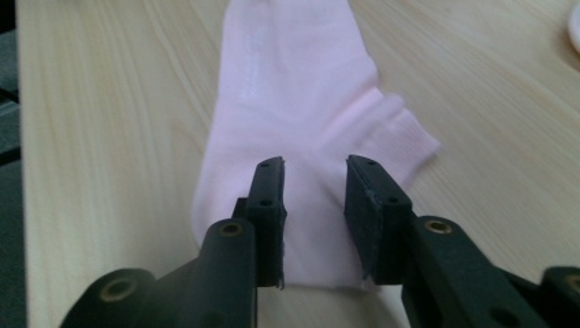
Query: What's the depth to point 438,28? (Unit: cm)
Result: 15.9
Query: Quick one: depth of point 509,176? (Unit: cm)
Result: 12.0
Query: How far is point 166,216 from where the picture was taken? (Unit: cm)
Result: 12.7
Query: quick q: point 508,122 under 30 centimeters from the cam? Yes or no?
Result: Yes.
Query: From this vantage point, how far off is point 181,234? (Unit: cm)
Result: 12.3
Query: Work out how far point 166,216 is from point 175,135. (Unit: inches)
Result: 1.6
